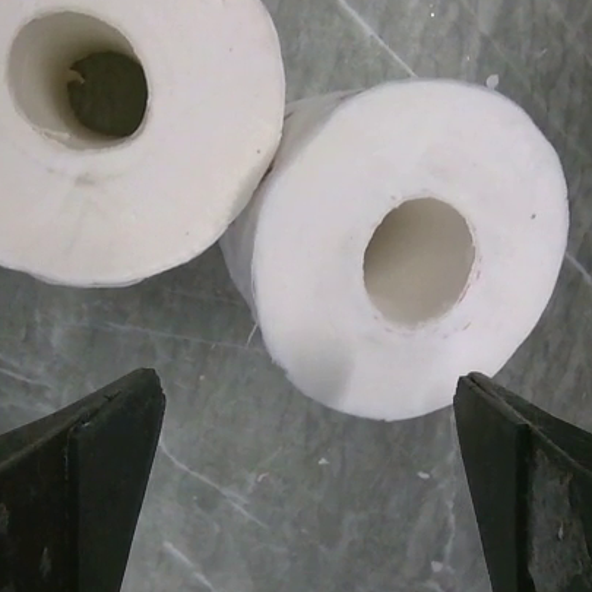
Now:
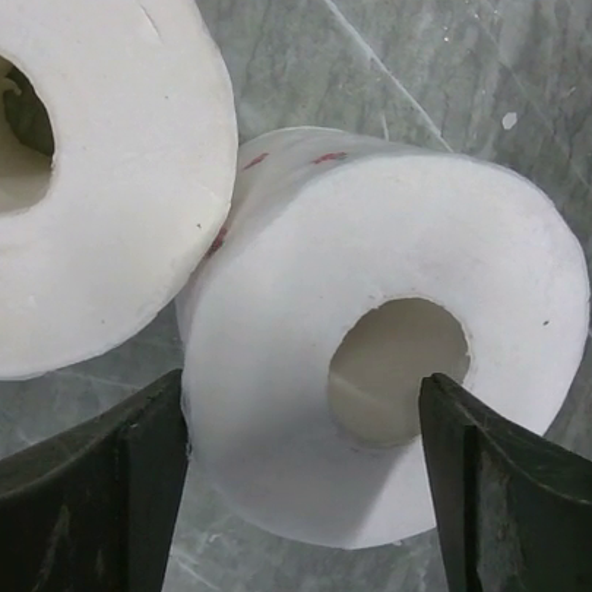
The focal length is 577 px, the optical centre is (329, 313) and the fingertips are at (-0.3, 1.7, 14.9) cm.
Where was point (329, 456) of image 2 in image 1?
[371, 337]
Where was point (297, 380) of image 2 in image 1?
[339, 270]
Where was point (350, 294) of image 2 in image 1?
[376, 196]
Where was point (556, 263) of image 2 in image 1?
[536, 166]
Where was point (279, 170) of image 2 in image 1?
[311, 113]
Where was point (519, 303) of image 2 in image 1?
[510, 199]
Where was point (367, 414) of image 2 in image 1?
[396, 301]
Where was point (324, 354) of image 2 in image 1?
[359, 247]
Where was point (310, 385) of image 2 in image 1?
[350, 273]
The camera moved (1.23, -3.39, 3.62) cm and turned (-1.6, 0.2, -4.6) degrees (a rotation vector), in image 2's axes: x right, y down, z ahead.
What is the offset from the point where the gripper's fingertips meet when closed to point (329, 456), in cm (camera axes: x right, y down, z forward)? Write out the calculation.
Match in image 1: (371, 337)
Lens distortion: small
With the camera's turn undone = (371, 337) rotated by (1.6, -0.2, 4.6) degrees = (368, 324)
Disparity in y = 324 - 456 = -132 px
Pixels from centre = 324 - 313 = 11 px
Depth = (focal length · move down - pixels from centre · move ahead) / disparity = (577 · (-3.39) - 11 · 3.62) / (-132) = (-1956.03 - 39.82) / (-132) = -1995.85 / (-132) = 15.1 cm
Right of the camera = (x - centre x) · depth / focal length = (329 - 329) · 15.1 / 577 = 0.0 cm
Down from the camera = (y - centre y) · depth / focal length = (456 - 313) · 15.1 / 577 = 3.7 cm
From the fingertips = (right, down, depth) - fingertips = (0.0, 3.7, 15.1) - (-0.3, 1.7, 14.9) = (0.3, 2.0, 0.2) cm
Between the fingers? maybe
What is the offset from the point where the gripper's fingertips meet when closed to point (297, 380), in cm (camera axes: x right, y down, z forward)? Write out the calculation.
Match in image 1: (339, 270)
Lens distortion: small
With the camera's turn undone = (339, 270) rotated by (1.6, -0.2, 4.6) degrees = (341, 255)
Disparity in y = 255 - 380 = -125 px
Pixels from centre = 255 - 313 = -58 px
Depth = (focal length · move down - pixels from centre · move ahead) / disparity = (577 · (-3.39) - (-58) · 3.62) / (-125) = (-1956.03 - (-209.96)) / (-125) = -1746.07 / (-125) = 14.0 cm
Right of the camera = (x - centre x) · depth / focal length = (297 - 329) · 14.0 / 577 = -0.8 cm
Down from the camera = (y - centre y) · depth / focal length = (380 - 313) · 14.0 / 577 = 1.6 cm
From the fingertips = (right, down, depth) - fingertips = (-0.8, 1.6, 14.0) - (-0.3, 1.7, 14.9) = (-0.5, -0.1, -0.9) cm
Between the fingers? yes
